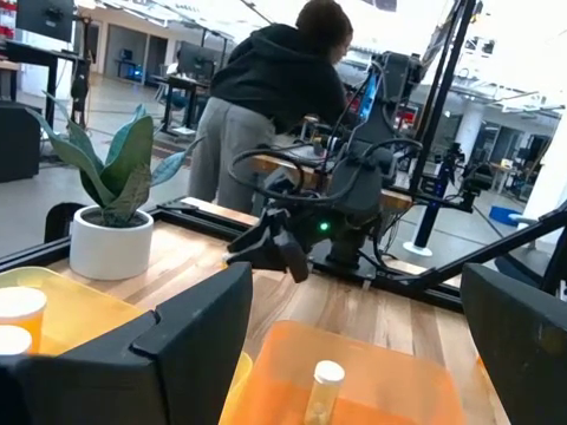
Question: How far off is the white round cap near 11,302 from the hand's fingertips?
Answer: 14.0 inches.

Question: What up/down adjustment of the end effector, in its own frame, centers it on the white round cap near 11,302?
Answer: Down: 4.9 inches.

